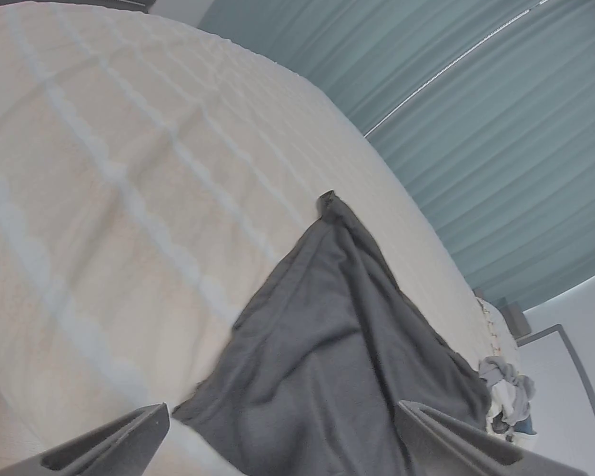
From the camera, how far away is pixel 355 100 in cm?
151.0

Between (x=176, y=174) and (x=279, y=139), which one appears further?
(x=279, y=139)

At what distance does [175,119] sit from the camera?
0.743 ft

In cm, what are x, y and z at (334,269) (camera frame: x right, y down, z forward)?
(3.9, 3.2, 25.7)

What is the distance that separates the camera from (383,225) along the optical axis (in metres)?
0.511

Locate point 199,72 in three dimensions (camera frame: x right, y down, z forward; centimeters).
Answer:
(-14.5, -26.6, 34.2)

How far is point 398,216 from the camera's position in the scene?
696 mm

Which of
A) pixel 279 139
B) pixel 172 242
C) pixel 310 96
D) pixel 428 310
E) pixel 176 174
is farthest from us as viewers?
pixel 310 96

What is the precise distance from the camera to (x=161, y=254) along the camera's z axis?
140 millimetres

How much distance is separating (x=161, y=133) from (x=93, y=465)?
237 mm

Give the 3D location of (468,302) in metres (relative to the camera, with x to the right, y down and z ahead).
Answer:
(0.787, 0.261, 0.977)

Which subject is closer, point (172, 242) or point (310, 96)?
point (172, 242)

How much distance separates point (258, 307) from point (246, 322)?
16 mm

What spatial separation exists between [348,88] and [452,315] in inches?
58.13

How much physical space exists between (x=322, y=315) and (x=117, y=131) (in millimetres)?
230

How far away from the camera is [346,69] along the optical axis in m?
1.466

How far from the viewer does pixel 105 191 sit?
134mm

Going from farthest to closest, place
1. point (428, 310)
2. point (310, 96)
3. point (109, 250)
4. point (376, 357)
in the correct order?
point (310, 96)
point (428, 310)
point (376, 357)
point (109, 250)

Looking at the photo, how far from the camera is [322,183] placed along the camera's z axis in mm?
391

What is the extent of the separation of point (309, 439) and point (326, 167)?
0.421m

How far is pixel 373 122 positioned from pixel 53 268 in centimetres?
171.7

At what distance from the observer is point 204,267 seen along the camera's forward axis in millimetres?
156

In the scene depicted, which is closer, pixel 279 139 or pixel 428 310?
pixel 279 139
